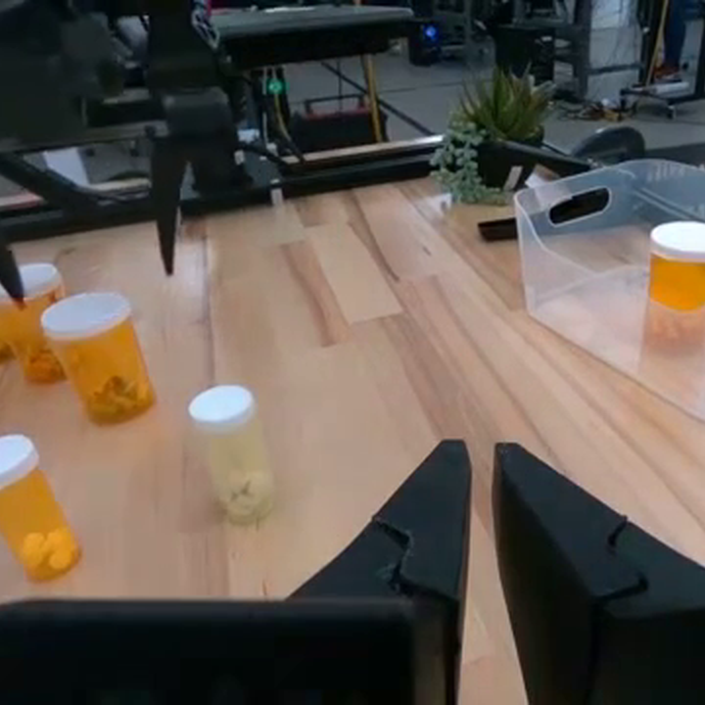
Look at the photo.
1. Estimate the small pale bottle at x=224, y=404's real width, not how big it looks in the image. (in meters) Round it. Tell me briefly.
The breadth of the small pale bottle at x=224, y=404 is about 0.03 m.
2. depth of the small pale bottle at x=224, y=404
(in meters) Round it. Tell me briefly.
The small pale bottle at x=224, y=404 appears at a camera distance of 0.28 m.
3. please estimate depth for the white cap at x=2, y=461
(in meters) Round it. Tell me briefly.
The distance between the lens and the white cap at x=2, y=461 is 0.25 m.
